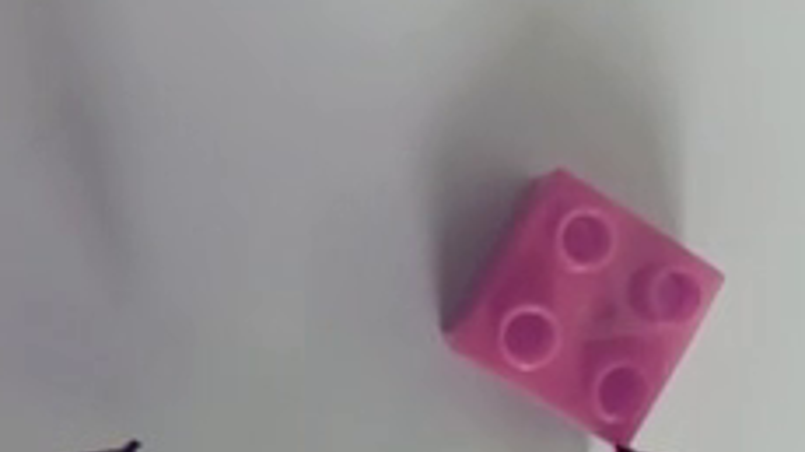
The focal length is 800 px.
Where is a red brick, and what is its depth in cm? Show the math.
Location: (586, 303)
Edge pixels: (532, 395), (639, 214)
Size in pixels = √((639 - 532)² + (395 - 214)²) = 210 px
Physical size ≈ 3.1 cm
Depth = focal length · physical size / size in pixels = 800 · 3.1 / 210 = 11.8 cm
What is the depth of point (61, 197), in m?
0.132
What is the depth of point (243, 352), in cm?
13.3
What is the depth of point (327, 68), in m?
0.132
